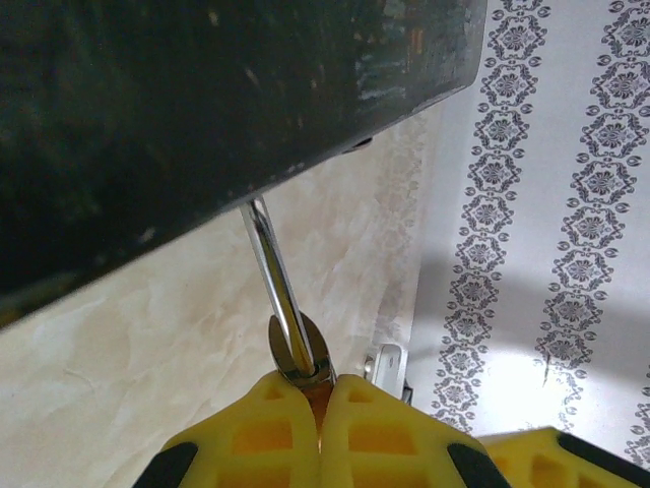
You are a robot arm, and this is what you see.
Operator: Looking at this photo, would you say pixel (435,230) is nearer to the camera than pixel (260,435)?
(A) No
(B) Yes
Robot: A
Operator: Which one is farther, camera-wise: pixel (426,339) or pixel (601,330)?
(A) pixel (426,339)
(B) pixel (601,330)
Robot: A
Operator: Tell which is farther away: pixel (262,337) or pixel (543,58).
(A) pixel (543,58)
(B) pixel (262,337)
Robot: A
